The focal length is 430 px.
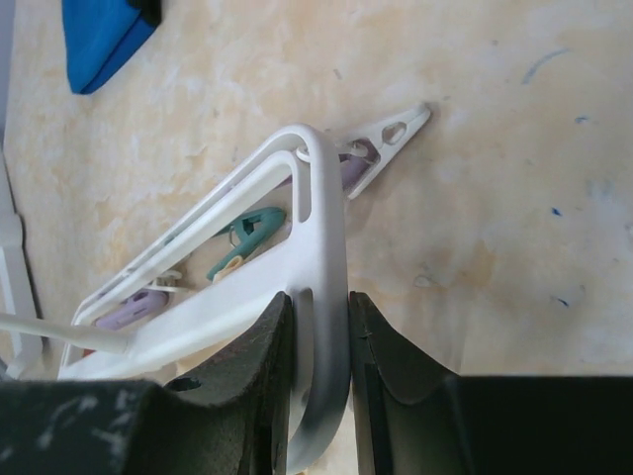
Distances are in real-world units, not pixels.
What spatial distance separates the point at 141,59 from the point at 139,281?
197 millimetres

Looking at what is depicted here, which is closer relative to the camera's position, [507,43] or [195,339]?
[507,43]

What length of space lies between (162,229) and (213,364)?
274mm

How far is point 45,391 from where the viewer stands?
0.034m

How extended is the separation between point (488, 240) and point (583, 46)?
8.1 centimetres

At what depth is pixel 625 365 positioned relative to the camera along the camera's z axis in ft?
0.469

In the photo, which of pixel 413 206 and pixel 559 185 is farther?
pixel 413 206

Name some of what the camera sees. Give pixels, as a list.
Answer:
- hanger (322, 237)

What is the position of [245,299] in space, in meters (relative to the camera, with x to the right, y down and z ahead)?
(-0.028, 0.025, 0.176)

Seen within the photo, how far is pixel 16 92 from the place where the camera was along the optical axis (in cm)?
57.8

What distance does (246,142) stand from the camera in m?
0.276

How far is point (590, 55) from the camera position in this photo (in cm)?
15.2

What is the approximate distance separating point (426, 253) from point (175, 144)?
221mm

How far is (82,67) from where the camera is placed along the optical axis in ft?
1.302

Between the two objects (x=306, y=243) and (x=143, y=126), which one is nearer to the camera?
(x=306, y=243)

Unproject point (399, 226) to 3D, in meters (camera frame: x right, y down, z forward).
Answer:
(0.040, -0.005, 0.203)

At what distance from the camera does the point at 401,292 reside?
0.201 meters

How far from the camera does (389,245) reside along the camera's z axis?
0.677ft
